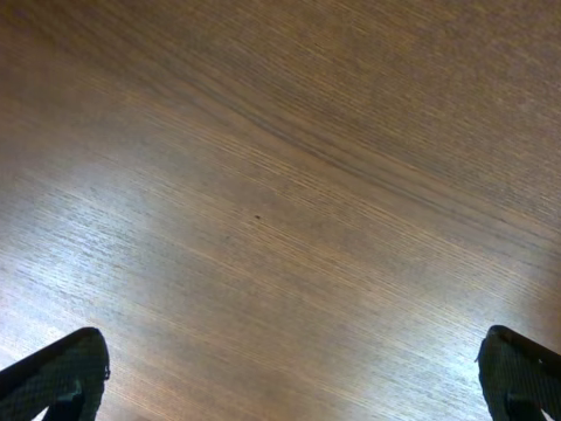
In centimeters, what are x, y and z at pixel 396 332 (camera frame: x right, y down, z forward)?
(9.1, 9.5, 29.1)

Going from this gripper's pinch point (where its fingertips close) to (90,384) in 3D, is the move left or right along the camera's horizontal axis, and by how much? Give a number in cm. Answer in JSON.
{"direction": "left", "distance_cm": 4.8}

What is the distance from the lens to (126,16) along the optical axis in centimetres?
24.9

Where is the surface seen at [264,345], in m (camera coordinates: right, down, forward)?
(-0.013, 0.113, 0.318)

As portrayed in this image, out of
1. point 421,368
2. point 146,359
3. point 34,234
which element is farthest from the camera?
point 146,359

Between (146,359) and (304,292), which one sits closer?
(304,292)

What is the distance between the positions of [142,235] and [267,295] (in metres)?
0.109

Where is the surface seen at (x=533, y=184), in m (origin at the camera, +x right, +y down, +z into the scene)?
(0.163, -0.017, 0.236)

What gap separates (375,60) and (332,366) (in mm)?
237

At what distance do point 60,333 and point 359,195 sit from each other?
300 millimetres

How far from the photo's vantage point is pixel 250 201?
27.6cm

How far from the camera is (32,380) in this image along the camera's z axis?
0.233 ft

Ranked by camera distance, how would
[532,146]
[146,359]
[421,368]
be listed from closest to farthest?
[532,146] → [421,368] → [146,359]

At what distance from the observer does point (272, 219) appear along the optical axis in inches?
10.91

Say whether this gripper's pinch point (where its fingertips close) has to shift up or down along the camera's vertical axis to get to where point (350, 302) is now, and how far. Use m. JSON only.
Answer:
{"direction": "down", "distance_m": 0.036}

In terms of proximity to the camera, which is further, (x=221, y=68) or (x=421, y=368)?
(x=421, y=368)

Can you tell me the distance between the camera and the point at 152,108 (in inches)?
10.47

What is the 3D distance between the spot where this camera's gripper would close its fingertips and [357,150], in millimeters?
178

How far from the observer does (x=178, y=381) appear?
13.74 inches

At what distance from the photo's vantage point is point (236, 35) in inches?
9.44

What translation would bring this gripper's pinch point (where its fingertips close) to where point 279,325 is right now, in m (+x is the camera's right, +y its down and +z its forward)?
(-0.004, 0.059, 0.213)

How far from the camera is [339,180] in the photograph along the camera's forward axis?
259 millimetres

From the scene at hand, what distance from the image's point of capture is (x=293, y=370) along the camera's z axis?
321 millimetres

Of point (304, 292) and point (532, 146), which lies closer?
point (532, 146)

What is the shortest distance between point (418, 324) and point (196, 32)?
25.9 centimetres

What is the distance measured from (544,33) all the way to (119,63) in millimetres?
264

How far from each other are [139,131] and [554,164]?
27.7 centimetres
